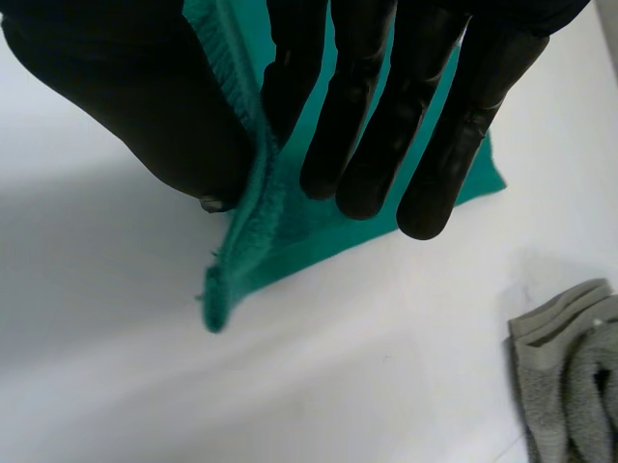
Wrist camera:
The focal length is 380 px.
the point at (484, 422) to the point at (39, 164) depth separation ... 12.5 centimeters
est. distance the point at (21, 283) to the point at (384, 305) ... 22.0 centimeters
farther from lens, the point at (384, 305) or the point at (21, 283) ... The point at (384, 305)
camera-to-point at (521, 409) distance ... 33.7 centimeters
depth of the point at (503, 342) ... 34.0 centimeters
